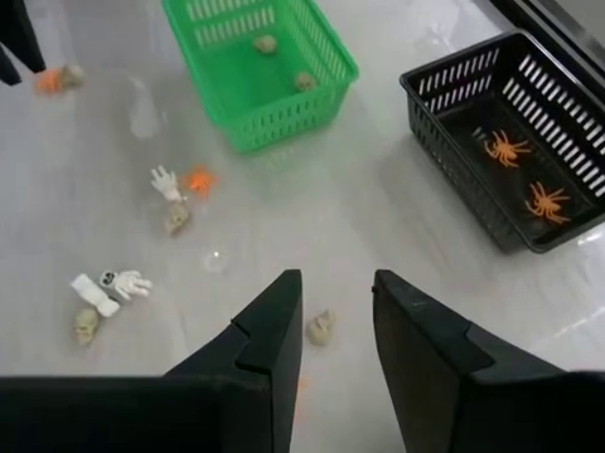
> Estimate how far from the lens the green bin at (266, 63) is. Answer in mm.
Somewhere near 371 mm.
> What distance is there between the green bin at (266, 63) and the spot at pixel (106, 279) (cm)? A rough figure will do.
Around 23 cm, point to point.
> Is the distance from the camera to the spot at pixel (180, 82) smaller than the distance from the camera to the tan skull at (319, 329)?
nope
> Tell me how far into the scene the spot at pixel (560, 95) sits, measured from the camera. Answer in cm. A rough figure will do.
About 30 cm from the camera.
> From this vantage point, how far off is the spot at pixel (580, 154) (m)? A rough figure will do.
About 0.30 m from the camera.
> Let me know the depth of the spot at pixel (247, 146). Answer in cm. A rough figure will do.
Maybe 32 cm.
